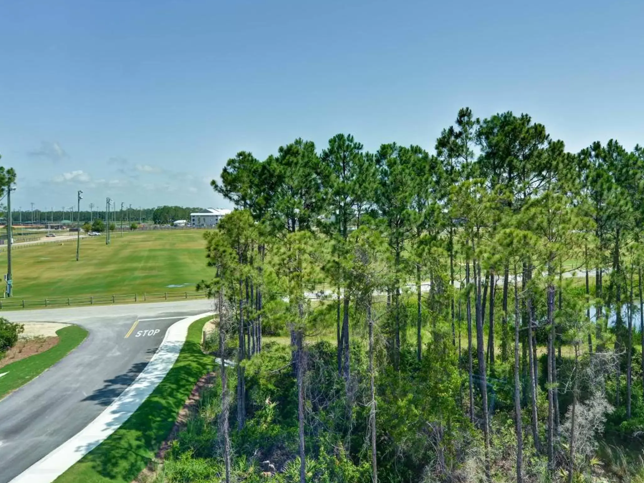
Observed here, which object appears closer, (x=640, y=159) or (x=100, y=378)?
(x=640, y=159)

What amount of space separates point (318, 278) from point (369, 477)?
9.59 metres

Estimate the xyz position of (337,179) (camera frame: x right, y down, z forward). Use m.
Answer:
(1.00, -3.57, 25.45)

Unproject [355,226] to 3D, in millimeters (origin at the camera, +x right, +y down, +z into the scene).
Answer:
(2099, -876, 26085)

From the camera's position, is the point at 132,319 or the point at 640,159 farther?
the point at 132,319

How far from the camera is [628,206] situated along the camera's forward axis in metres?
20.9

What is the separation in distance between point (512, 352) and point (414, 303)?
25.1ft

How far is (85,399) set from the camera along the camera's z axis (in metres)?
25.6

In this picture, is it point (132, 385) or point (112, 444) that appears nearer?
point (112, 444)

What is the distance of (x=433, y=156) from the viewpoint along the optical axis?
24.8 meters

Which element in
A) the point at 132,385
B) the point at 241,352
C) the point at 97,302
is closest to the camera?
the point at 241,352

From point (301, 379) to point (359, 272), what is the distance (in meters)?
4.35

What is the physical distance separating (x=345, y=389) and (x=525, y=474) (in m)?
8.78

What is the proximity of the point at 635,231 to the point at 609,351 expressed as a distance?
6479 mm

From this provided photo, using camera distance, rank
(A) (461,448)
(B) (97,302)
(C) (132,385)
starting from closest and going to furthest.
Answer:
(A) (461,448) < (C) (132,385) < (B) (97,302)

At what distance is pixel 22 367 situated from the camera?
31.1 m

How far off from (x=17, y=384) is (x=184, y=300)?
23232 millimetres

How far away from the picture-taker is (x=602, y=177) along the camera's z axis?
21554 millimetres

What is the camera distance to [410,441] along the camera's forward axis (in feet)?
61.8

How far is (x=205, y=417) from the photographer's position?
2407 centimetres

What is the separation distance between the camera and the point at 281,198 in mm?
24601

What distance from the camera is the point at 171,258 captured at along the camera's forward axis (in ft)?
268

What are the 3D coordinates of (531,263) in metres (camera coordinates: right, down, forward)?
(7.80, 0.81, 15.66)
